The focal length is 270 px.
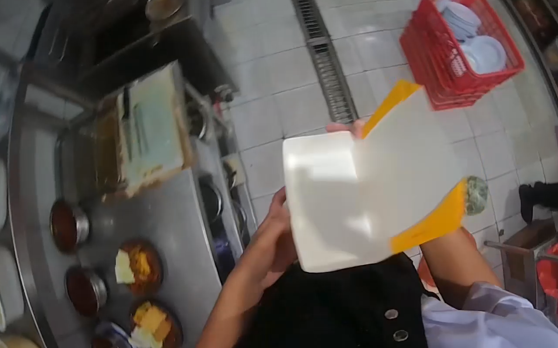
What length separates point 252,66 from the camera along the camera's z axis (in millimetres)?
1664

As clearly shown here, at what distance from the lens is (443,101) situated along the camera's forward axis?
1323 millimetres

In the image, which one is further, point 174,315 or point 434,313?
point 174,315

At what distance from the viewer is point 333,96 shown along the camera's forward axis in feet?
5.666

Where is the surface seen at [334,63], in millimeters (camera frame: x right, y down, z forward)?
(344, -731, 1636)

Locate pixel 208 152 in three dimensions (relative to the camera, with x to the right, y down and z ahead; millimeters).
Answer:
(-300, -91, 1105)

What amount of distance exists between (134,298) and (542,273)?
5.644 ft

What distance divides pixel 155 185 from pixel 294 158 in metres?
0.522

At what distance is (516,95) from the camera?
4.402 ft

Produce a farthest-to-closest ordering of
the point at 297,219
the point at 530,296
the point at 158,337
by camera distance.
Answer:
the point at 530,296 → the point at 158,337 → the point at 297,219

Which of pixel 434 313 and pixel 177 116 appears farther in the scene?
pixel 177 116

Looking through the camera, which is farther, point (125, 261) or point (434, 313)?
point (125, 261)

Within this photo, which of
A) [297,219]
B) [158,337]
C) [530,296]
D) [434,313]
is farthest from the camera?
[530,296]

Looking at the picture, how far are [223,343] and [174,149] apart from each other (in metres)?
0.579

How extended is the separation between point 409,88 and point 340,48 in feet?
5.096

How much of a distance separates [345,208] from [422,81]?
146.0 centimetres

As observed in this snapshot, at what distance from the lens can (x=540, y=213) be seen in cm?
120.6

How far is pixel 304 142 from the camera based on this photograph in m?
0.454

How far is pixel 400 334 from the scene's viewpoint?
0.665ft

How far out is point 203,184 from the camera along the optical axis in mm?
1083

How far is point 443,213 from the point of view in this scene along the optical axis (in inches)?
9.22

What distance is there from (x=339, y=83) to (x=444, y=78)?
27.16 inches

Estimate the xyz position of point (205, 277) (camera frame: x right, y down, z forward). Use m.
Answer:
(-0.222, 0.294, 0.717)
